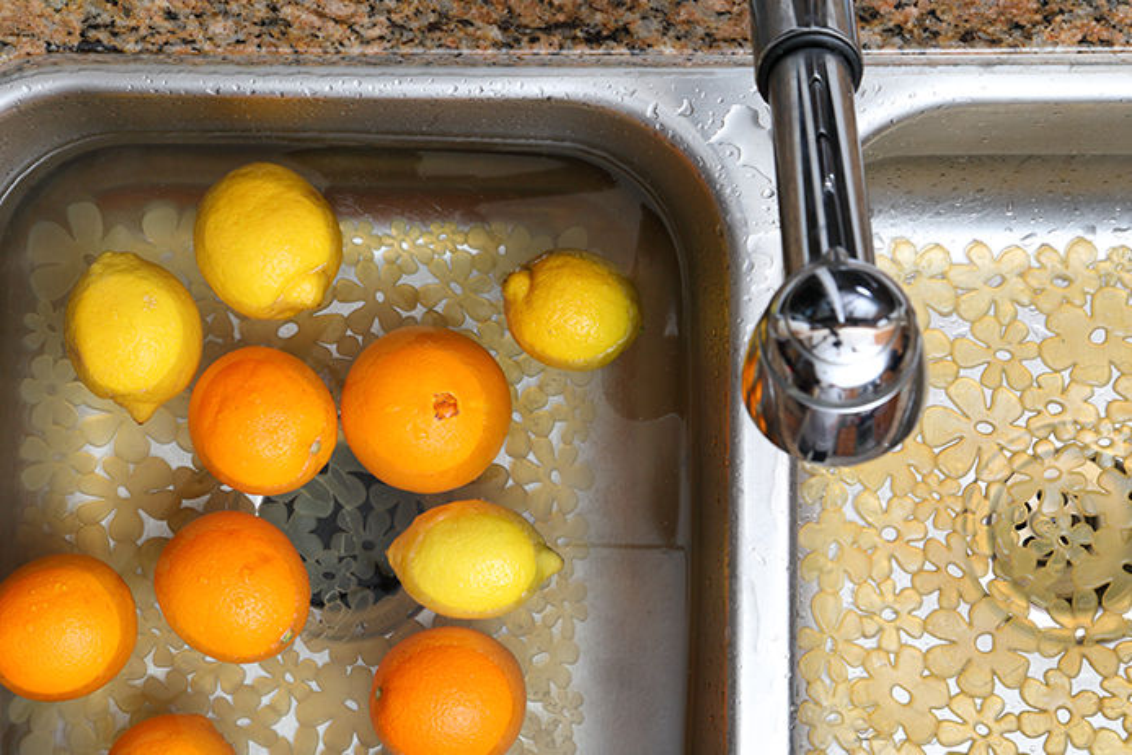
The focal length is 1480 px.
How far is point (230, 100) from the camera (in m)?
0.69
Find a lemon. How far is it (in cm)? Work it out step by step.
Position in the image: (472, 560)
Endpoints: (389, 556), (561, 561)
Apparent span = √((561 - 389)² + (561 - 556)²) = 172 px
Real span ≈ 8.2 cm
Depth = focal length · real span / apparent span = 1480 · 8.2 / 172 = 70.6 cm
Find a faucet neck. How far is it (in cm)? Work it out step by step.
Position in the image: (818, 160)
Endpoints: (806, 49), (827, 258)
Apparent span = √((827 - 806)² + (258 - 49)²) = 210 px
Real span ≈ 7.5 cm
Depth = focal length · real span / apparent span = 1480 · 7.5 / 210 = 52.9 cm
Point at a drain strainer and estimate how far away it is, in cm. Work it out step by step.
Position in the image: (348, 543)
Endpoints: (338, 444), (369, 633)
Apparent span = √((369 - 338)² + (633 - 444)²) = 192 px
Real span ≈ 9.8 cm
Depth = focal length · real span / apparent span = 1480 · 9.8 / 192 = 75.5 cm
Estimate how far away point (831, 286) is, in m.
0.49
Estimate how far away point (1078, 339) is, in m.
0.75
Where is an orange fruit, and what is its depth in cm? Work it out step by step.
Position in the image: (426, 408)
Endpoints: (346, 382), (506, 436)
Apparent span = √((506 - 346)² + (436 - 382)²) = 169 px
Real span ≈ 7.8 cm
Depth = focal length · real span / apparent span = 1480 · 7.8 / 169 = 68.3 cm
